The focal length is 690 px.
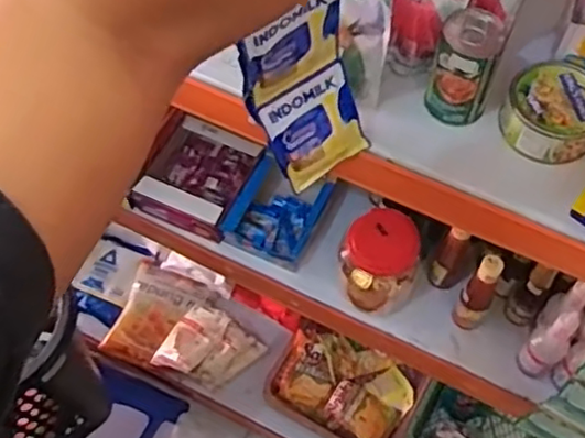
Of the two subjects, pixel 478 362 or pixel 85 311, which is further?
pixel 85 311

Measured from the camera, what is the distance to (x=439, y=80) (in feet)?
1.808

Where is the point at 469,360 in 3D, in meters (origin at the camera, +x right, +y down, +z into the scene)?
(0.230, 0.183, 0.881)

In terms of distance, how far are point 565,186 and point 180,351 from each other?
80.7 cm

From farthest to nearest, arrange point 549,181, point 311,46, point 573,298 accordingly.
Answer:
1. point 573,298
2. point 549,181
3. point 311,46

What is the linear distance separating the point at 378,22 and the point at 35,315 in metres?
0.381

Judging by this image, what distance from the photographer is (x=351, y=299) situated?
881 mm

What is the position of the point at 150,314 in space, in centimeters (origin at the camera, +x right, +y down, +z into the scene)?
(-25.4, 17.1, 125.1)

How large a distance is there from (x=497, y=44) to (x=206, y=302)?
0.879 meters

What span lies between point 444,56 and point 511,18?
0.084 m

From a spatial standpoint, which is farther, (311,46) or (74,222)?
(311,46)

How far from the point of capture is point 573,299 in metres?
0.773

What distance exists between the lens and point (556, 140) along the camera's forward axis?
0.542 metres

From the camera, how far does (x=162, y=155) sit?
99.9cm

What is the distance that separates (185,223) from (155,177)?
3.74 inches

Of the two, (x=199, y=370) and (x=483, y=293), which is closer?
(x=483, y=293)

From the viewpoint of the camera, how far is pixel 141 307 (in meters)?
1.256

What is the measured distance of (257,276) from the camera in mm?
962

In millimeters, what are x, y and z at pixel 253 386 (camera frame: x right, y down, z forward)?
(-67, 292, 1202)

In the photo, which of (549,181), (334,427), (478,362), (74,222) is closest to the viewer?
(74,222)

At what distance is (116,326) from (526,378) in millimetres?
716

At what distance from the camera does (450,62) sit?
20.78 inches

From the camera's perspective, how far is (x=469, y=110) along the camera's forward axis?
0.568 m
